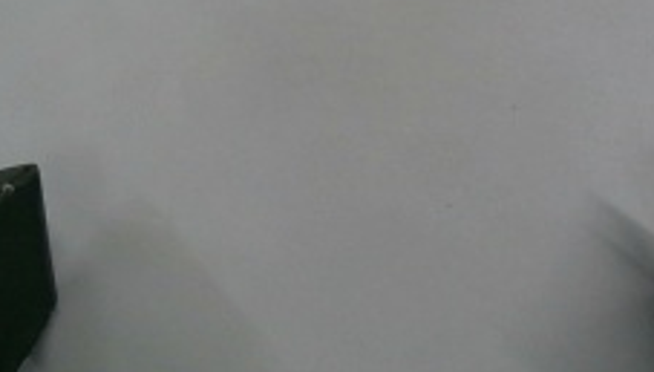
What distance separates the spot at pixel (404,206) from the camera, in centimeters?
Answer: 10 centimeters.
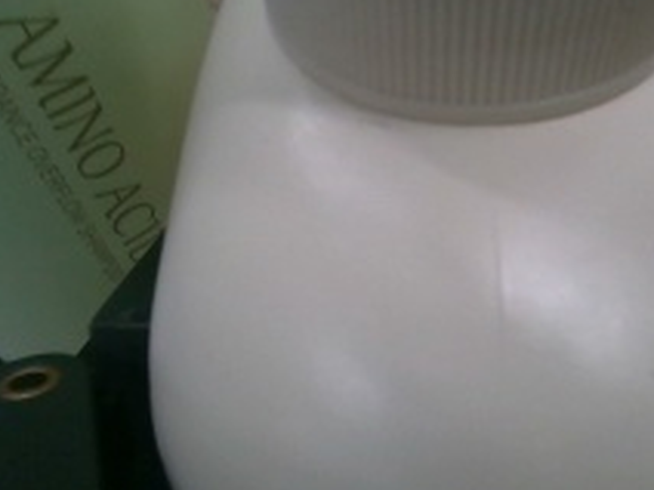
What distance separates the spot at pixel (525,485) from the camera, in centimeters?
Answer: 6 centimeters.
